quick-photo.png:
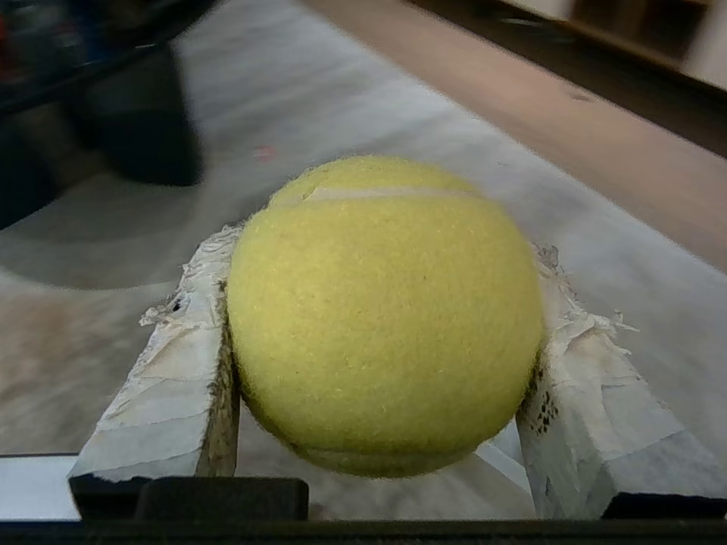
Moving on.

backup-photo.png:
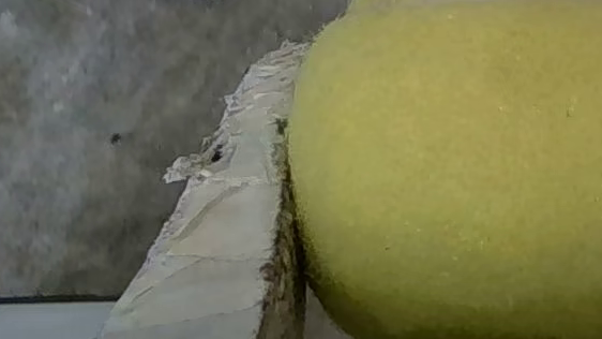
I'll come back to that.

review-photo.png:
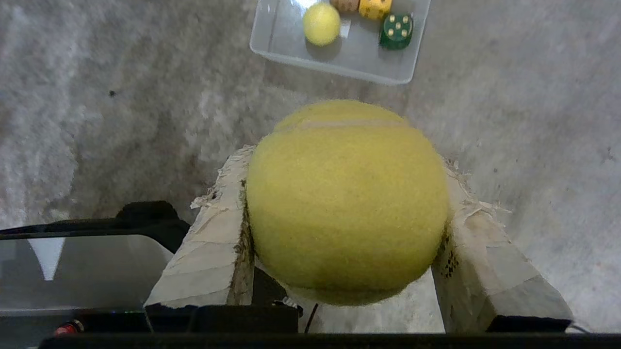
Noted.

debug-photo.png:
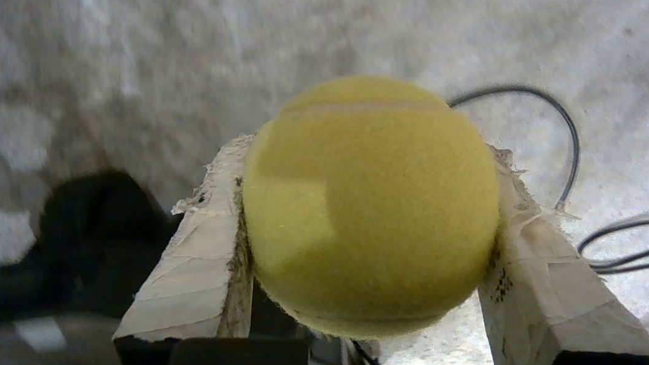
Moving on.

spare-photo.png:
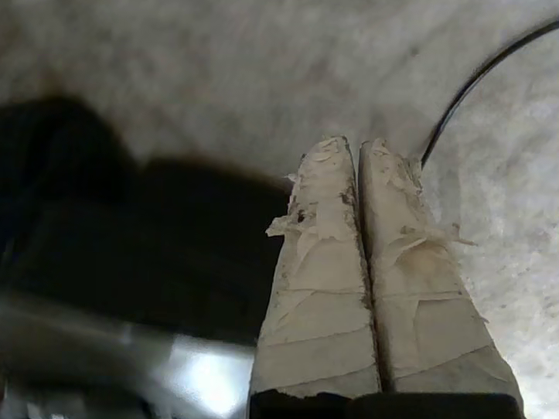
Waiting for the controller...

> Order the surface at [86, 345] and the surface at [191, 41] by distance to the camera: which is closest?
The surface at [86, 345] is nearer the lens.
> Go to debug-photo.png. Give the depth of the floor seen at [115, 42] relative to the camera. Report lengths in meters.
About 0.42m from the camera.
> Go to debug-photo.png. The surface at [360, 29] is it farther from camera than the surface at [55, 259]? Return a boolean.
True
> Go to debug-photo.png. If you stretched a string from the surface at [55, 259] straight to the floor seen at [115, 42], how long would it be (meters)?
Just about 0.23m.
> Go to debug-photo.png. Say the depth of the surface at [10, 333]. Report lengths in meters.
It's roughly 0.30m from the lens.
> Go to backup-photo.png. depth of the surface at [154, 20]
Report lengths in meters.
0.87m or so.
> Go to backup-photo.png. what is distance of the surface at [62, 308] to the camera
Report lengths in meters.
It's about 0.50m away.
